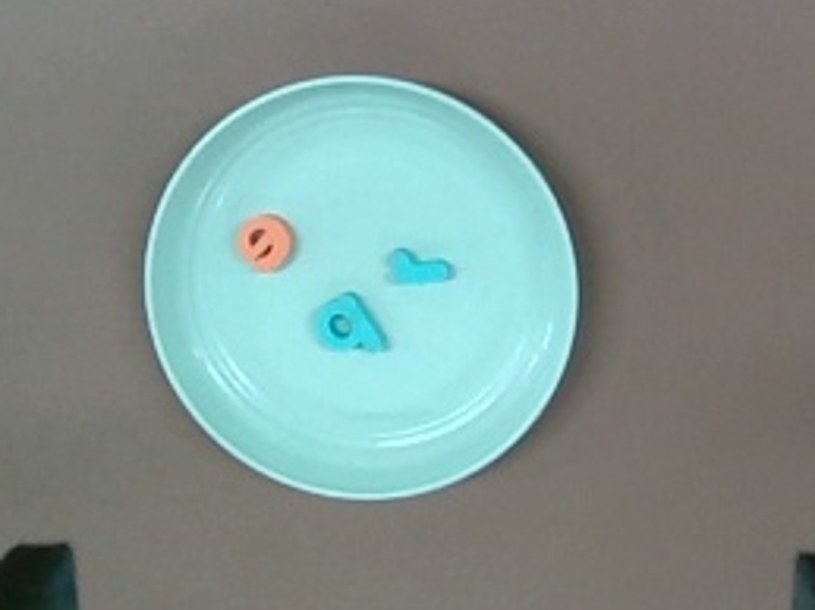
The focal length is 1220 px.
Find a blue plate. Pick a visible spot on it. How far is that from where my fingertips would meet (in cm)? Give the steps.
Where the fingertips would meet: pixel (446, 580), depth ≈ 16.4 cm
Blue plate: pixel (376, 366), depth ≈ 57.9 cm
Ahead = object depth − fingertip depth = 57.9 − 16.4 = 41.5 cm
Right of the fingertips ≈ -6.1 cm
Down from the fingertips ≈ 4.9 cm
Distance = √(ahead² + right² + down²) = √(41.5² + (-6.1)² + 4.9²) = 42.2 cm
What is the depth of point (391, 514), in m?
0.597
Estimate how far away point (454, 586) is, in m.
0.600
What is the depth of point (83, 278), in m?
0.587
